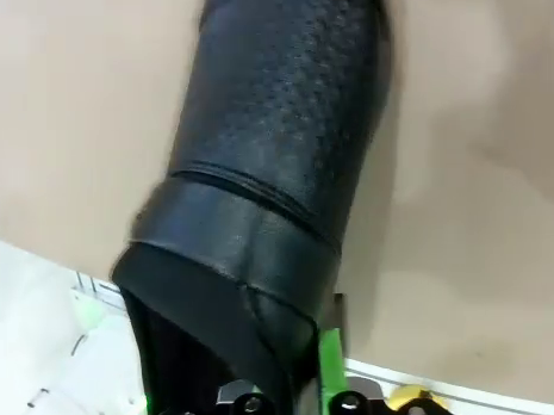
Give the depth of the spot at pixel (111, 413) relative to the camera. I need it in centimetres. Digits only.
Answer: 47.1
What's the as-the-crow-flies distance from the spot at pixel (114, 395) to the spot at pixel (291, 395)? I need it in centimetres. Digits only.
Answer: 46.6
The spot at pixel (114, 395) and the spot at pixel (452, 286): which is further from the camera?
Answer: spot at pixel (114, 395)
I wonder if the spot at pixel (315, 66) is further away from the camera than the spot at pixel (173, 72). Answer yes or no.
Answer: No.
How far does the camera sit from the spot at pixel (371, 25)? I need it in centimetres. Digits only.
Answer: 14.6
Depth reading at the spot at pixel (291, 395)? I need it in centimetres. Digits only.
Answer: 10.9
